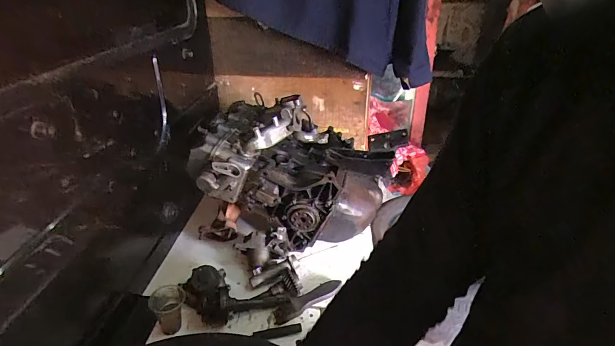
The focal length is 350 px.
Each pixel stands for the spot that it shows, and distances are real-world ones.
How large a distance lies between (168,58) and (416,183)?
155.5 centimetres

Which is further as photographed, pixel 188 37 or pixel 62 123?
pixel 188 37

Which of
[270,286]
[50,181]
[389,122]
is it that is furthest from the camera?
[389,122]

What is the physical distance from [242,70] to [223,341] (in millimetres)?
975

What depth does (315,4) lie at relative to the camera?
914 mm

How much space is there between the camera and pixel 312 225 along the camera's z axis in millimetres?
881

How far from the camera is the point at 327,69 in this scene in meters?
1.148

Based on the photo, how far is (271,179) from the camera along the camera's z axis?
0.847 meters

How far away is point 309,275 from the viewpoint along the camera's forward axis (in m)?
0.903

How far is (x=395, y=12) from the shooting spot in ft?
3.339

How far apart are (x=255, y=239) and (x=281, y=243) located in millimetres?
69

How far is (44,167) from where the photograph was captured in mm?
889

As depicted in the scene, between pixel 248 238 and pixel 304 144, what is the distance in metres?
0.298

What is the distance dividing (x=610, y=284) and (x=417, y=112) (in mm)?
1902

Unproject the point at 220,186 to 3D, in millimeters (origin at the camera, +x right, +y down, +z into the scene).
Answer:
(-209, 32, 840)

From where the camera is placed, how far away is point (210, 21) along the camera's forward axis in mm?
1050

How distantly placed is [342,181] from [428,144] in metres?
1.621

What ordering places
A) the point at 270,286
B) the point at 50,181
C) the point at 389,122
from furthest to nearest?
the point at 389,122 > the point at 50,181 > the point at 270,286

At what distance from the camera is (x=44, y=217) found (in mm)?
1007

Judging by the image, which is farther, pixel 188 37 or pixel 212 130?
pixel 188 37

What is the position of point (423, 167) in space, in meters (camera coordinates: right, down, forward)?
(0.714, -0.032, 2.148)

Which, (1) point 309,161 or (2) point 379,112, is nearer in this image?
(1) point 309,161

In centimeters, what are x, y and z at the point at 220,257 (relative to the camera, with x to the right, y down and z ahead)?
(-23.3, 22.8, 93.4)
